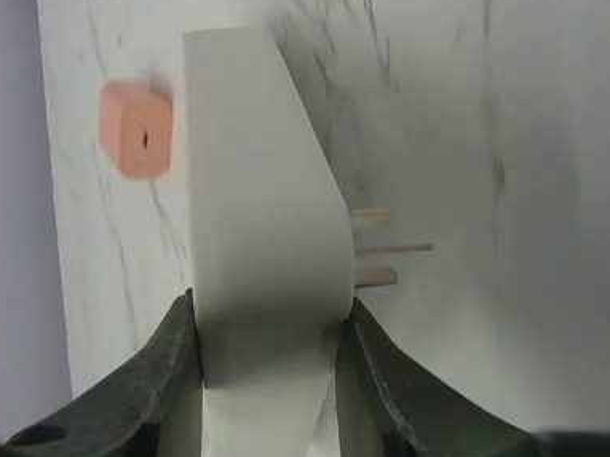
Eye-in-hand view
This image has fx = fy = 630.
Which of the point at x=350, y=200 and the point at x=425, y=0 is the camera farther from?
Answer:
The point at x=350, y=200.
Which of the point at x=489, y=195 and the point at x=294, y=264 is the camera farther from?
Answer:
The point at x=489, y=195.
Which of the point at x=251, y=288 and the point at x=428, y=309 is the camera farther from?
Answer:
The point at x=428, y=309.
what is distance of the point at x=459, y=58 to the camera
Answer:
6.0 inches.
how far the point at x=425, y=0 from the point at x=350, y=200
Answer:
2.5 inches.
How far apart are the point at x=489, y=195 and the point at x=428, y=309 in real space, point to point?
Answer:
1.5 inches.
